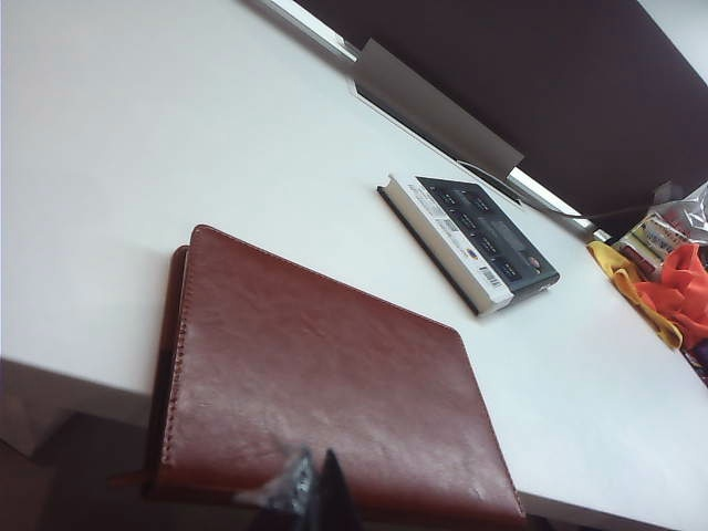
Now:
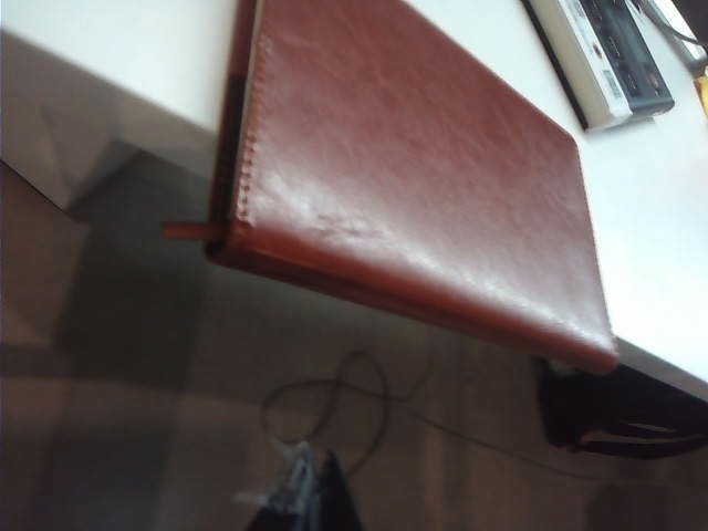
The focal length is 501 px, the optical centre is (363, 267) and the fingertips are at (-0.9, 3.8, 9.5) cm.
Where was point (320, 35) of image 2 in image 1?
[226, 309]
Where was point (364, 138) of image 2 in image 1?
[265, 376]
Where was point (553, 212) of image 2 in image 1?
[444, 397]
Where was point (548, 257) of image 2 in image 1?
[445, 437]
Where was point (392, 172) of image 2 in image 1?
[291, 397]
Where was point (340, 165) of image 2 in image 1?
[245, 403]
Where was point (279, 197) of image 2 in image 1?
[196, 438]
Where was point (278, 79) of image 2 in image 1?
[194, 350]
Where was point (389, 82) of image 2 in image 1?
[285, 329]
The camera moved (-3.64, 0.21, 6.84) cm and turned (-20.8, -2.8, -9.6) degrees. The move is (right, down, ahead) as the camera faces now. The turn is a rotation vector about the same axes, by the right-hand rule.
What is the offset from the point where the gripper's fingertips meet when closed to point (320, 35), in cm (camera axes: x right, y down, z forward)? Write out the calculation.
Match in image 1: (226, 309)
Lens distortion: small
Corrected for the turn = (226, 309) rotated by (20.8, 2.8, 9.6) degrees = (257, 102)
Shift in y = 102 - 35 = 67 px
Pixels from centre = 102 - 267 = -165 px
Depth = (focal length * move down - pixels from centre * move ahead) / shift = (501 * 0.21 - (-165) * 6.84) / 67 = (105.21 - (-1128.6)) / 67 = 1233.81 / 67 = 18.4 cm
Right of the camera = (x - centre x) * depth / focal length = (320 - 363) * 18.4 / 501 = -1.6 cm
Down from the camera = (y - centre y) * depth / focal length = (35 - 267) * 18.4 / 501 = -8.5 cm
From the fingertips = (right, down, depth) - fingertips = (-1.6, -8.5, 18.4) - (-0.9, 3.8, 9.5) = (-0.7, -12.3, 8.9) cm
Between the fingers? no
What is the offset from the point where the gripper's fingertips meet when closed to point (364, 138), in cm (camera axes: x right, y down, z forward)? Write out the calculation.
Match in image 1: (265, 376)
Lens distortion: small
Corrected for the turn = (265, 376) rotated by (20.8, 2.8, 9.6) degrees = (290, 177)
Shift in x = 290 - 364 = -74 px
Pixels from centre = 290 - 363 = -73 px
Depth = (focal length * move right - pixels from centre * move ahead) / shift = (501 * (-3.64) - (-73) * 6.84) / (-74) = (-1823.64 - (-499.32)) / (-74) = -1324.32 / (-74) = 17.9 cm
Right of the camera = (x - centre x) * depth / focal length = (364 - 363) * 17.9 / 501 = 0.0 cm
Down from the camera = (y - centre y) * depth / focal length = (138 - 267) * 17.9 / 501 = -4.6 cm
From the fingertips = (right, down, depth) - fingertips = (0.0, -4.6, 17.9) - (-0.9, 3.8, 9.5) = (0.9, -8.4, 8.4) cm
Between the fingers? no
